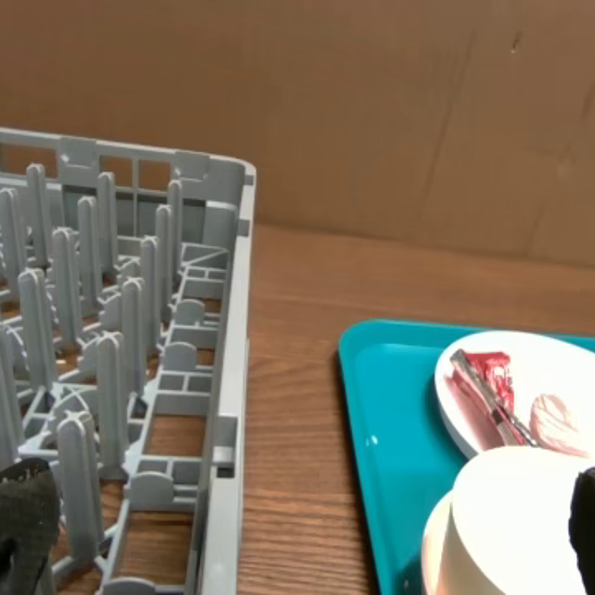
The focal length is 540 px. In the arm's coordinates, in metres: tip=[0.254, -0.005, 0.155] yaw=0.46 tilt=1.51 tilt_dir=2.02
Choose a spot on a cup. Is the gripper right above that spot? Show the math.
Cup: at (513, 521)
Where the gripper would land: below the picture
Gap right in the picture ≈ 0.086 m
Gap up in the picture ≈ 0.062 m
Picture right, in the arm's axes = (cos(yaw), sin(yaw)) = (cos(0.46), sin(0.46)) = (0.896, 0.444)
Picture up, in the arm's axes = (-sin(yaw), cos(yaw)) = (-0.444, 0.896)
Move = gap right × picture right + gap up × picture up = 0.086 × (0.896, 0.444) + 0.062 × (-0.444, 0.896) = (0.050, 0.094) m
Target = tip + move = (0.254, -0.005) + (0.050, 0.094) = (0.304, 0.089) m
Distance to move = √(0.050² + 0.094²) = 0.106 m
Lined up (within 0.02 m)? 0.106 ≥ 0.02, so no
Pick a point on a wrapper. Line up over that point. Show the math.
Wrapper: at (490, 389)
Where the gripper would land: below the picture
Gap right in the picture ≈ 0.139 m
Gap up in the picture ≈ 0.212 m
Picture right, in the arm's axes = (cos(yaw), sin(yaw)) = (cos(0.46), sin(0.46)) = (0.896, 0.444)
Picture up, in the arm's axes = (-sin(yaw), cos(yaw)) = (-0.444, 0.896)
Move = gap right × picture right + gap up × picture up = 0.139 × (0.896, 0.444) + 0.212 × (-0.444, 0.896) = (0.030, 0.252) m
Target = tip + move = (0.254, -0.005) + (0.030, 0.252) = (0.284, 0.247) m
Distance to move = √(0.030² + 0.252²) = 0.254 m
Lined up before moving (within 0.02 m)? 0.254 ≥ 0.02, so no
